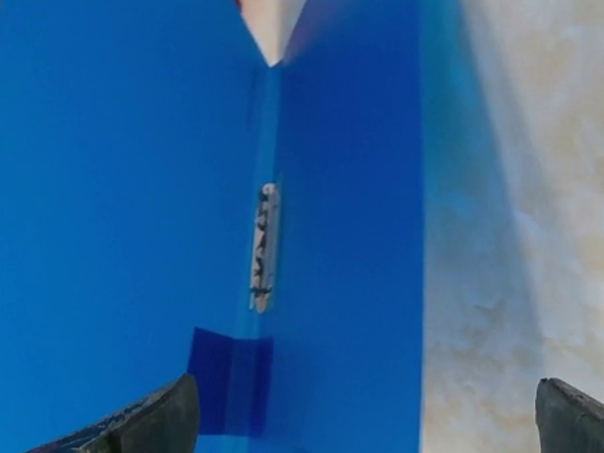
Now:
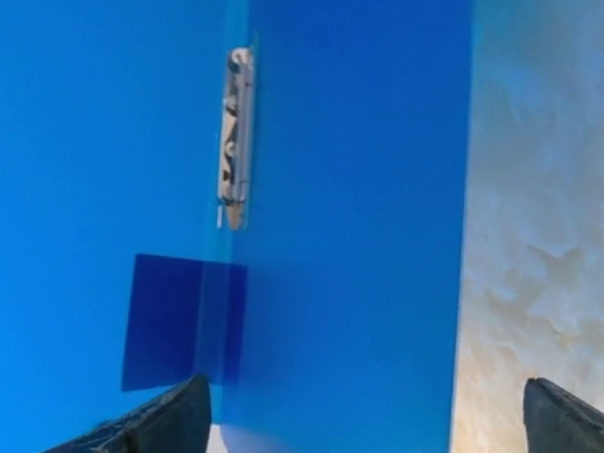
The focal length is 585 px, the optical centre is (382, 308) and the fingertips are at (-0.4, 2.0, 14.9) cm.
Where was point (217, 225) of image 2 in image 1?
[249, 308]
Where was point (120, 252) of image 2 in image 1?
[180, 328]
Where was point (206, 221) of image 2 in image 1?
[240, 307]
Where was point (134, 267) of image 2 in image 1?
[192, 337]
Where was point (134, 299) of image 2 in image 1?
[187, 364]
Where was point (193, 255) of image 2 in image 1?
[229, 333]
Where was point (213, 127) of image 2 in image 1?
[247, 239]
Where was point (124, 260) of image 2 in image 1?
[183, 332]
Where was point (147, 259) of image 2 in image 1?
[201, 332]
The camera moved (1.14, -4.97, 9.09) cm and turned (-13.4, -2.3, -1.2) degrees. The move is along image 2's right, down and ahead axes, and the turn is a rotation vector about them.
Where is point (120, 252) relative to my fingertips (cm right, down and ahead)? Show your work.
In image 1: (180, 328)
Lens distortion: small
Corrected for the turn = (180, 328) rotated by (13.4, 2.3, 1.2) degrees = (203, 186)
Disparity in x = 203 - 120 = 83 px
Pixels from centre = 203 - 382 = -179 px
Depth = (focal length * move right - pixels from centre * move ahead) / disparity = (585 * 1.14 - (-179) * 9.09) / 83 = (666.9 - (-1627.11)) / 83 = 2294.01 / 83 = 27.6 cm
Right of the camera = (x - centre x) * depth / focal length = (120 - 382) * 27.6 / 585 = -12.4 cm
Down from the camera = (y - centre y) * depth / focal length = (252 - 308) * 27.6 / 585 = -2.6 cm
Offset = (right, down, depth) - fingertips = (-12.4, -2.6, 27.6) - (-0.4, 2.0, 14.9) = (-12.0, -4.6, 12.7) cm
Between the fingers? no
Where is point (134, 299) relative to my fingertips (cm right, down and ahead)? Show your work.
In image 1: (187, 364)
Lens distortion: small
Corrected for the turn = (187, 364) rotated by (13.4, 2.3, 1.2) degrees = (212, 223)
Disparity in x = 212 - 134 = 78 px
Pixels from centre = 212 - 382 = -170 px
Depth = (focal length * move right - pixels from centre * move ahead) / disparity = (585 * 1.14 - (-170) * 9.09) / 78 = (666.9 - (-1545.3)) / 78 = 2212.2 / 78 = 28.4 cm
Right of the camera = (x - centre x) * depth / focal length = (134 - 382) * 28.4 / 585 = -12.0 cm
Down from the camera = (y - centre y) * depth / focal length = (299 - 308) * 28.4 / 585 = -0.4 cm
Offset = (right, down, depth) - fingertips = (-12.0, -0.4, 28.4) - (-0.4, 2.0, 14.9) = (-11.6, -2.4, 13.5) cm
Between the fingers? no
